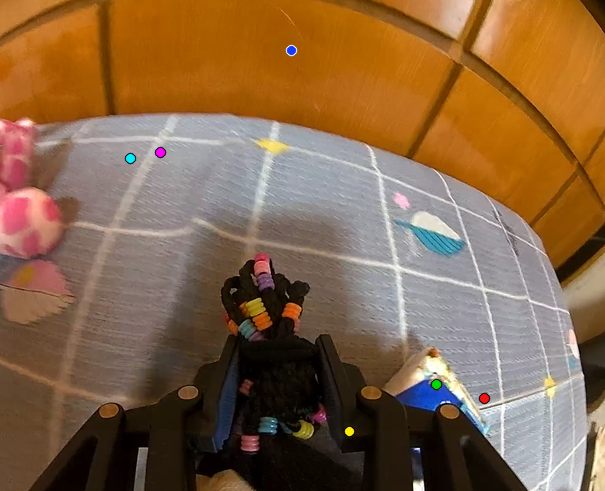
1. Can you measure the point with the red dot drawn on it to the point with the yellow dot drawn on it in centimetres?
16.3
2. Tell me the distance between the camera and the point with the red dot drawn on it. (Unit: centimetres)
14.2
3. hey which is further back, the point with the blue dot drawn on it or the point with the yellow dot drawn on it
point with the blue dot drawn on it
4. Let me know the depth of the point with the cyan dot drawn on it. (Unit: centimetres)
18.4
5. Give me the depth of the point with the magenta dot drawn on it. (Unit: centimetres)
19.6
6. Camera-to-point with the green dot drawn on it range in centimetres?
11.3
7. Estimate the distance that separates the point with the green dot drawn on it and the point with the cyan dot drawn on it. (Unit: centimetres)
27.1
